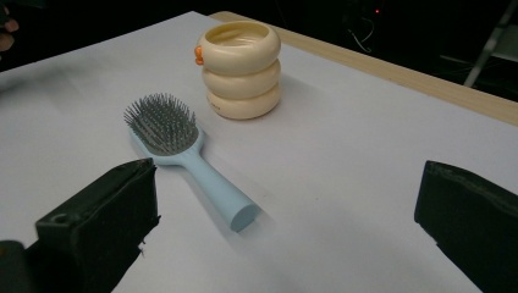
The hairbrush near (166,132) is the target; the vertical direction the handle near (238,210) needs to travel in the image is up.
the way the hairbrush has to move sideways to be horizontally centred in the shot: right.
